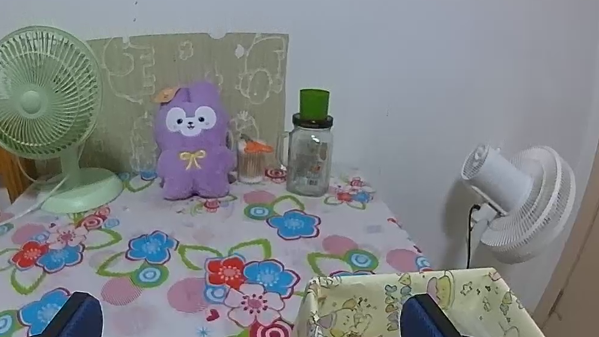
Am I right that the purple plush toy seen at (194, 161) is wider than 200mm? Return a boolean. false
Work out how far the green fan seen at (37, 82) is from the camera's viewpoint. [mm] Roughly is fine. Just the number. 461
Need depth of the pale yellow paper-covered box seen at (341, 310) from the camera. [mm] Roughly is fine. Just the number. 308
